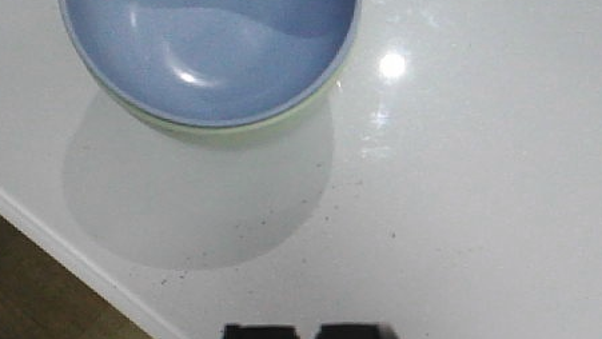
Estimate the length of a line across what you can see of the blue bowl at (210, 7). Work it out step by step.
True span ≈ 13.2 cm
Edge pixels: (62, 11), (358, 11)
Span in the image = 358 - 62 = 296 px
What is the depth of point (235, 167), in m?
0.344
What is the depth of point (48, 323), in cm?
103.9
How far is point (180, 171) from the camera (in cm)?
34.4
